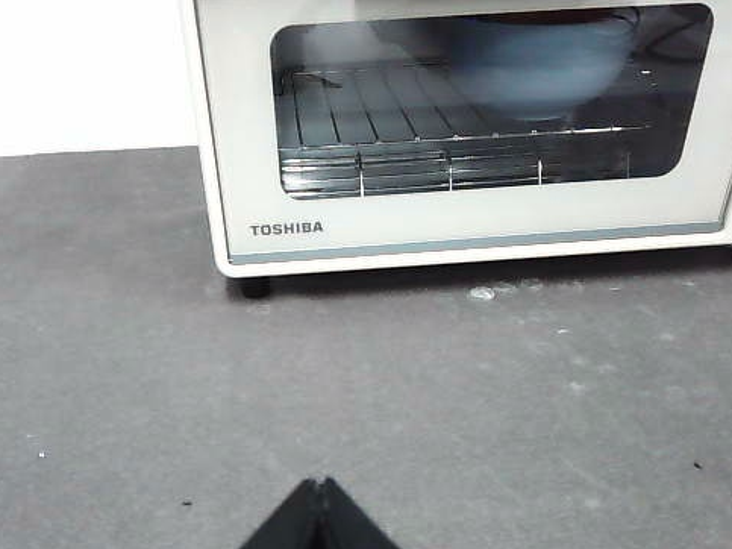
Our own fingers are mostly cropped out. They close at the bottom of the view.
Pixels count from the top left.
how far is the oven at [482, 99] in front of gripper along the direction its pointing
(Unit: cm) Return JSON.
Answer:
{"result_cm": 28.1}
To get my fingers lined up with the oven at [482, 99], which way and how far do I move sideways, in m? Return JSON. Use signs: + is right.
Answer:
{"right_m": 0.085}
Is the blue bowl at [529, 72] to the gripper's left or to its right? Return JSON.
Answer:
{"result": "right"}
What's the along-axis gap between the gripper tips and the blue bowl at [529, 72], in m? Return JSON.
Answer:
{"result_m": 0.278}
